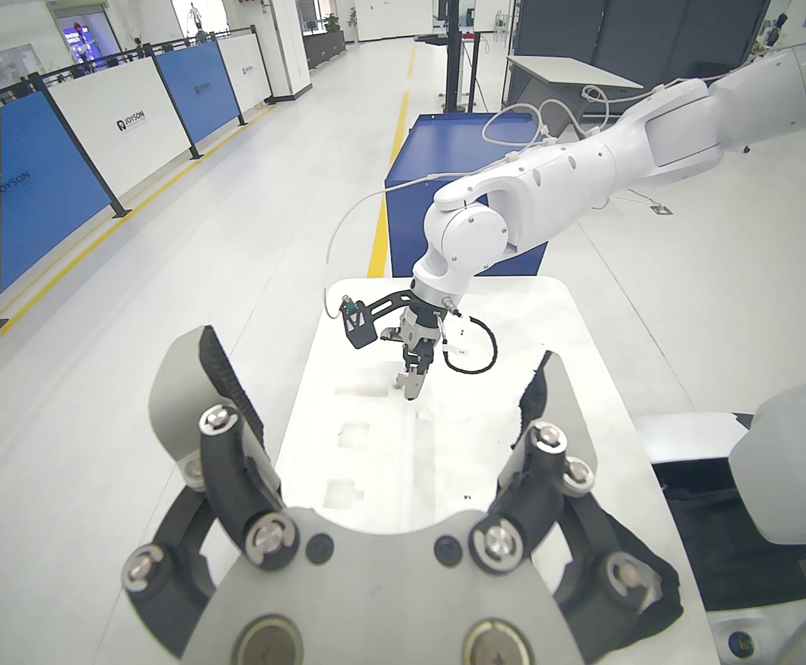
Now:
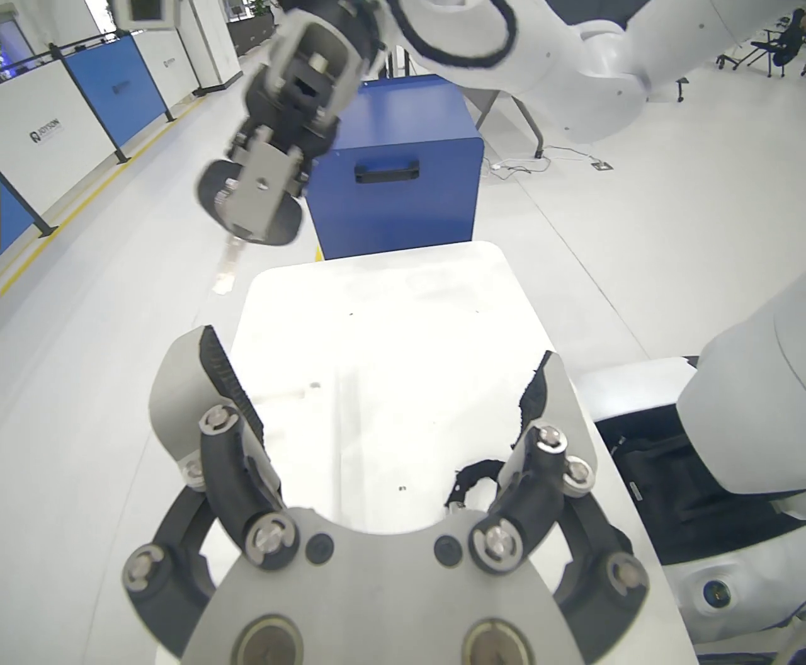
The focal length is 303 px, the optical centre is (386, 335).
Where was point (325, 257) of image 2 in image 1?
[393, 273]
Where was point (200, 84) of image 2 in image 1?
[272, 93]
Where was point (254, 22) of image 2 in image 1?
[326, 37]
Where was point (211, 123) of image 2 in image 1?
[278, 131]
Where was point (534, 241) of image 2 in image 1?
[585, 277]
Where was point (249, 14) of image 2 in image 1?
[322, 29]
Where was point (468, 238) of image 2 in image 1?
[534, 272]
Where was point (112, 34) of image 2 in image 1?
[194, 39]
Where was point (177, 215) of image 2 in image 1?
[242, 214]
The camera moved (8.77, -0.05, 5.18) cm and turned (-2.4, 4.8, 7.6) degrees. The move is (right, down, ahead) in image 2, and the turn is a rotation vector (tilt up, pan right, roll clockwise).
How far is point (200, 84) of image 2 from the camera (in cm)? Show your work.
In image 1: (272, 93)
Lens distortion: too large to triangulate
Depth by eye ≈ 422.8 cm
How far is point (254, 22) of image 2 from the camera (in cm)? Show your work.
In image 1: (326, 37)
Lens distortion: too large to triangulate
Depth by eye ≈ 507.1 cm
